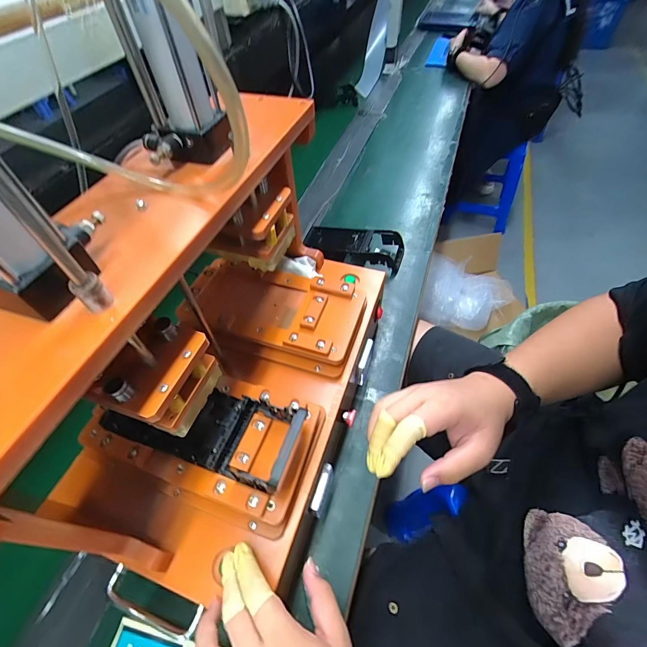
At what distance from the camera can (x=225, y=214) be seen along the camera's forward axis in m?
0.27

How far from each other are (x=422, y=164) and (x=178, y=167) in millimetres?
887

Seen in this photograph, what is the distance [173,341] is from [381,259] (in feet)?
1.66

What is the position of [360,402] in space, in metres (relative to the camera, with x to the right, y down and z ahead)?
(0.059, 0.123, 0.544)

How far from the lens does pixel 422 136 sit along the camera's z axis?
1.11 metres

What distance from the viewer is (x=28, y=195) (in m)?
0.18

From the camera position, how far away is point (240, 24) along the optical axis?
50.0cm

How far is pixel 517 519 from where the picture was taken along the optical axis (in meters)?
0.42

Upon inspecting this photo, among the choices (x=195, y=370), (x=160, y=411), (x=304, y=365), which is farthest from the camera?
(x=304, y=365)

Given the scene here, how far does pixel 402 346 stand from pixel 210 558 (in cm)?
41.5

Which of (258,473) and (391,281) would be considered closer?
(258,473)

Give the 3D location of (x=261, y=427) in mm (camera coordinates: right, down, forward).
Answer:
(-65, 108, 361)

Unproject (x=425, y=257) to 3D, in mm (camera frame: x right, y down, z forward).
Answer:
(221, -142, 749)

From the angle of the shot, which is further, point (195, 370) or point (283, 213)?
point (283, 213)

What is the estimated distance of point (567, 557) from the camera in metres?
0.31

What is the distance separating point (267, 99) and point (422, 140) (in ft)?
2.84

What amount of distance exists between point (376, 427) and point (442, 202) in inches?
28.69

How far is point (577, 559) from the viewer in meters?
0.30

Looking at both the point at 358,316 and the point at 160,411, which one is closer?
the point at 160,411

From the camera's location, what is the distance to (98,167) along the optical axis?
0.894 feet

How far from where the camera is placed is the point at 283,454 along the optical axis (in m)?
0.31

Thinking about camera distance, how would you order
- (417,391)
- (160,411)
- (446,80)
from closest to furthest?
(160,411) → (417,391) → (446,80)

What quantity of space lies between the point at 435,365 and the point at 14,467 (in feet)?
1.79
